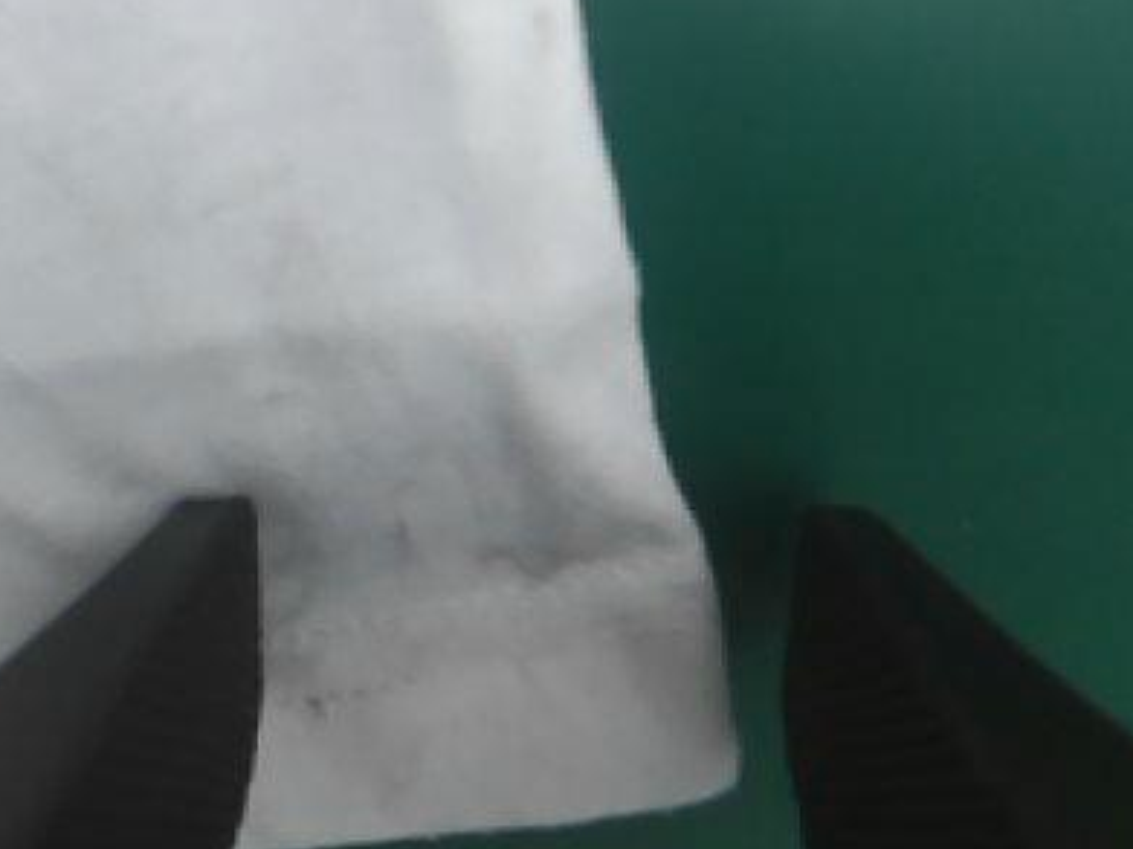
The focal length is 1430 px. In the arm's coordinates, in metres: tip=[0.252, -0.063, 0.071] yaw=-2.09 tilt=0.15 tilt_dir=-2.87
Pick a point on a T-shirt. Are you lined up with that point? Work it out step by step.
T-shirt: at (482, 702)
Where the gripper would land: (522, 604)
Gap right in the picture ~ -0.003 m
Gap up in the picture ~ -0.010 m
Picture right, in the arm's axes = (cos(yaw), sin(yaw)) = (cos(-2.09), sin(-2.09)) = (-0.496, -0.868)
Picture up, in the arm's axes = (-sin(yaw), cos(yaw)) = (0.868, -0.496)
Move = gap right * picture right + gap up * picture up = -0.003 * (-0.496, -0.868) + (-0.010) * (0.868, -0.496) = (-0.007, 0.008) m
Target = tip + move = (0.252, -0.063) + (-0.007, 0.008) = (0.245, -0.055) m
Distance to move = sqrt((-0.007)**2 + 0.008**2) = 0.011 m
Lined up (within 0.02 m)? 0.011 < 0.02, so yes
